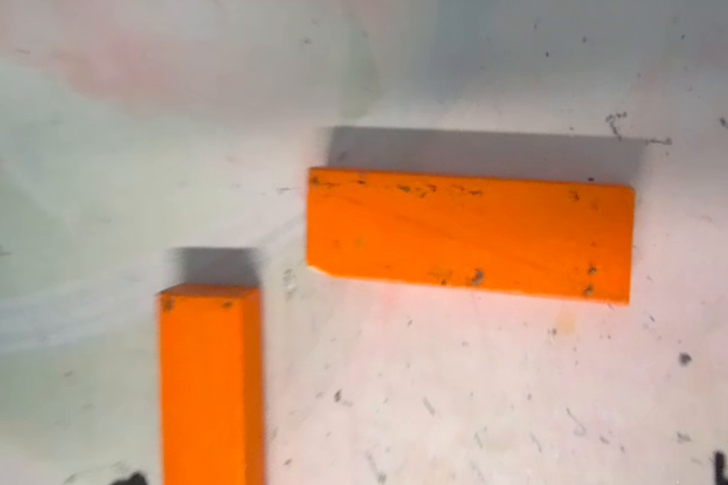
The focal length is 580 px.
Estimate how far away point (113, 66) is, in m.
0.20
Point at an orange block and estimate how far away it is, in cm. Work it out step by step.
Location: (458, 231)
Endpoints: (307, 226), (631, 245)
Span in the image = √((631 - 307)² + (245 - 226)²) = 325 px
Real span ≈ 8.7 cm
Distance from the camera = focal length · real span / span in the image = 580 · 8.7 / 325 = 15.5 cm
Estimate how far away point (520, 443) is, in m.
0.17
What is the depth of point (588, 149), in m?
0.16
